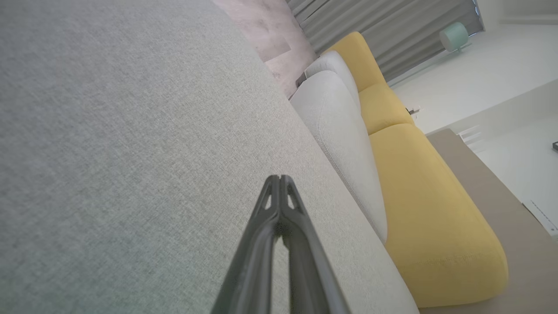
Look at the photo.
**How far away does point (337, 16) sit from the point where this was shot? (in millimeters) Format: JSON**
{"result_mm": 3054}

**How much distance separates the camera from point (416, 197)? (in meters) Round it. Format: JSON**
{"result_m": 0.95}

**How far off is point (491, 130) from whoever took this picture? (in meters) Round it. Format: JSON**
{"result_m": 1.60}

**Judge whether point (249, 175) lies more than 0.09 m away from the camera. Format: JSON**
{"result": true}

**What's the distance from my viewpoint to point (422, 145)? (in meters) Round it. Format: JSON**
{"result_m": 1.25}

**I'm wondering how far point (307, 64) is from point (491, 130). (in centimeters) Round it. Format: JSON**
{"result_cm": 186}

